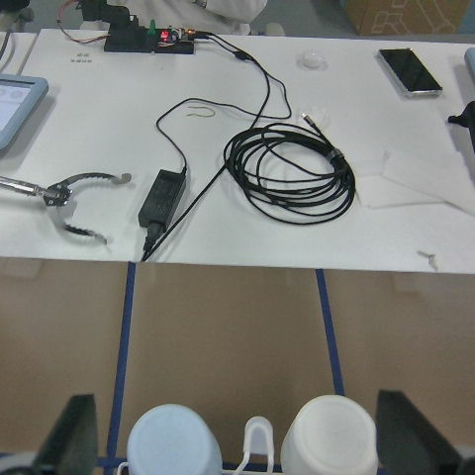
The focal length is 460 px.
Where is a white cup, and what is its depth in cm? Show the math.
Location: (170, 440)
Edges: (128, 439), (215, 439)
Apparent size = 215 - 128 = 87 px
Real size: about 6.0 cm
Distance = focal length * real size / apparent size = 460 * 6.0 / 87 = 31.7 cm
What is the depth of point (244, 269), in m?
0.580
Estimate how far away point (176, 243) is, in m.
0.696
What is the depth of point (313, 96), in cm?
91.8
